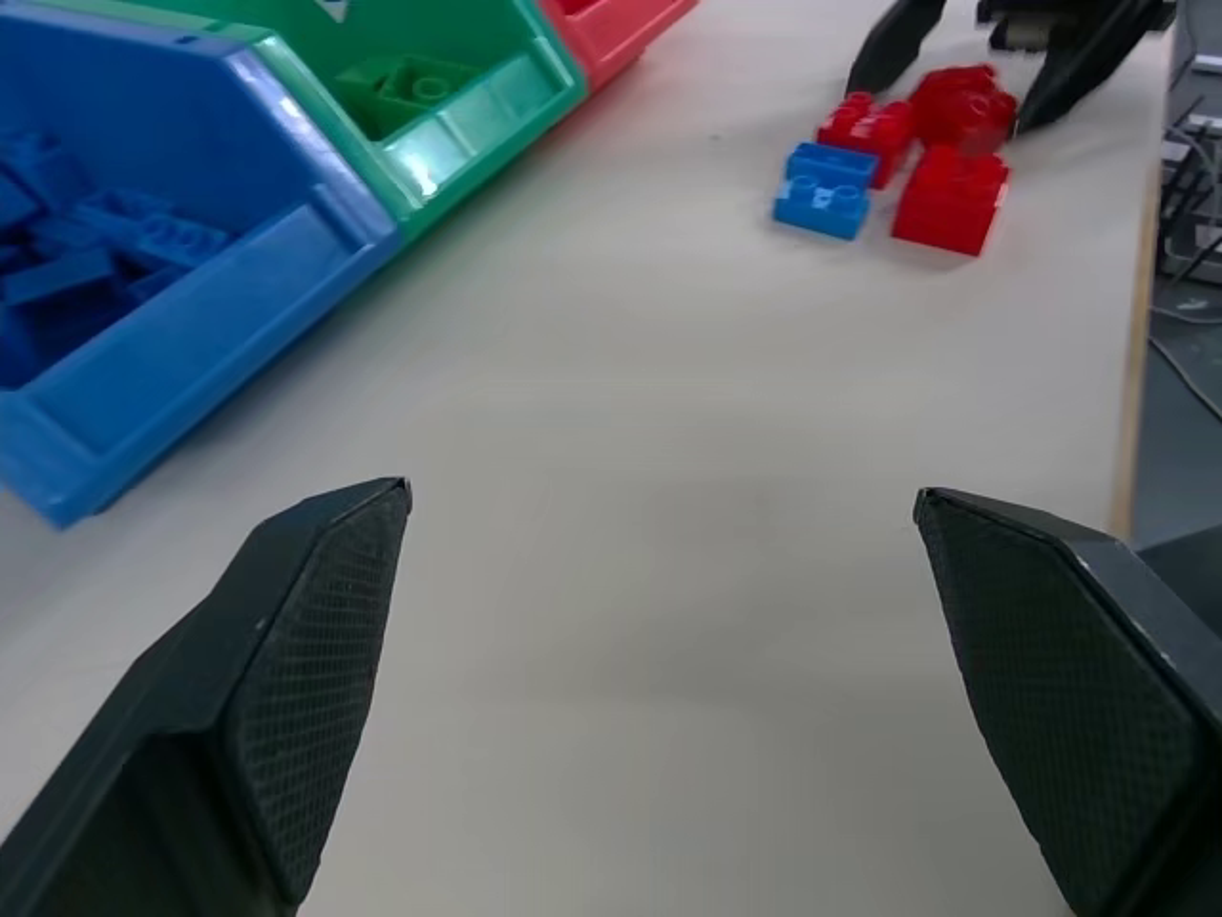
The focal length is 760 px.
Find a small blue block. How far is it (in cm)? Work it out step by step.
Location: (829, 209)
Edge pixels: (779, 193), (866, 217)
Apparent size = sqrt((866 - 779)^2 + (217 - 193)^2) = 90 px
True size: about 3.3 cm
Distance from the camera = focal length * true size / apparent size = 760 * 3.3 / 90 = 27.9 cm
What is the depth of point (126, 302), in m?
0.232
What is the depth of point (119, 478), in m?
0.175
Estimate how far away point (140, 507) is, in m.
0.205
